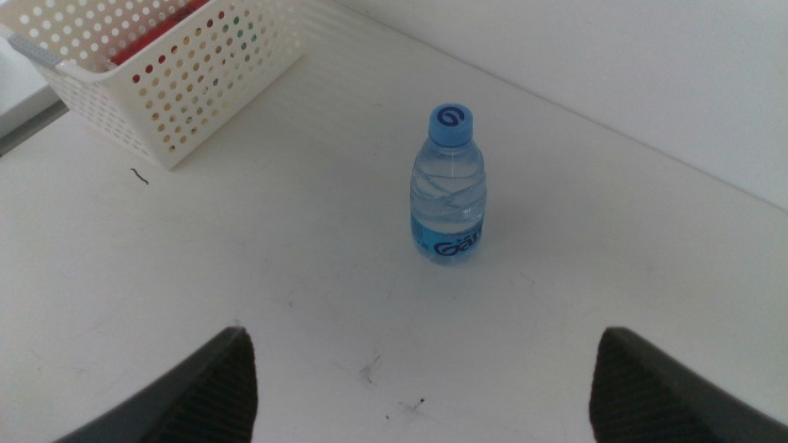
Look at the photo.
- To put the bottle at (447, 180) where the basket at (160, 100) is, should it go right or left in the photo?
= left
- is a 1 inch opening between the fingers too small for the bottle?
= Yes.
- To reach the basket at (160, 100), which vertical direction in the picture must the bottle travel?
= up
